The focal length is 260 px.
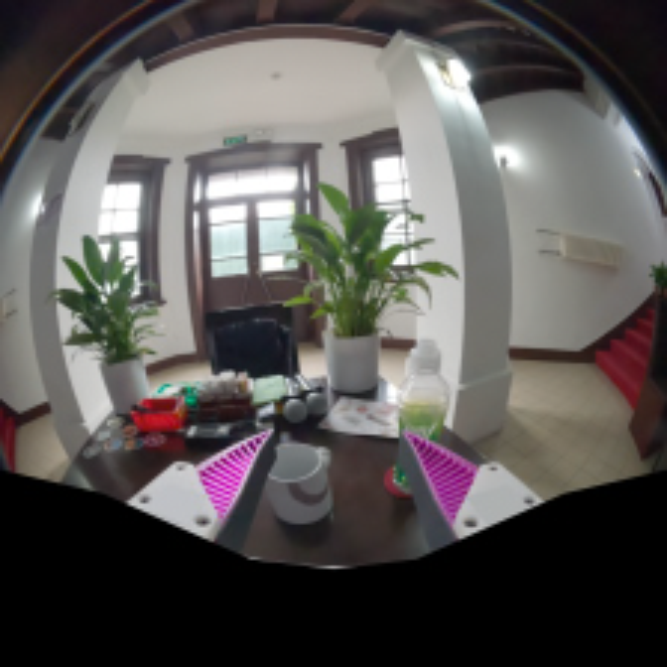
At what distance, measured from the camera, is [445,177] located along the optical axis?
1.053 m

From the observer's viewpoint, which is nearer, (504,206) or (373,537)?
(373,537)

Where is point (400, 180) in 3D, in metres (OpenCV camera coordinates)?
(0.911, -2.118, 3.102)

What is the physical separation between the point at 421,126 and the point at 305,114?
8.240 ft

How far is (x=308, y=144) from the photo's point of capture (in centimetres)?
297.4

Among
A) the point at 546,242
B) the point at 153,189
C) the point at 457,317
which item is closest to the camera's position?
the point at 457,317

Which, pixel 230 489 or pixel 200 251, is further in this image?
pixel 200 251

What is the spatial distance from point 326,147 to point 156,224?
8.671ft

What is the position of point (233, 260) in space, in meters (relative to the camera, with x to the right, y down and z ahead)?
(-1.499, -1.058, 3.547)

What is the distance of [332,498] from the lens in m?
0.336

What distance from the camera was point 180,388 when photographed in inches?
24.36

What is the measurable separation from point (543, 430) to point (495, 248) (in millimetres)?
1189

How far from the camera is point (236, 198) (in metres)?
3.297

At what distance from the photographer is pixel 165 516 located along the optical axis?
0.053 metres

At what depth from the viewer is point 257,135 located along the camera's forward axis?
2792 mm

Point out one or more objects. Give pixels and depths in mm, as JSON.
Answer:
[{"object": "table", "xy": [358, 531], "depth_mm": 268}, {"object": "white cup", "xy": [302, 480], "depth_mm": 270}]

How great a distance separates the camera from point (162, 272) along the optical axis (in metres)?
2.982

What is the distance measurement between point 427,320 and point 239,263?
305.0cm
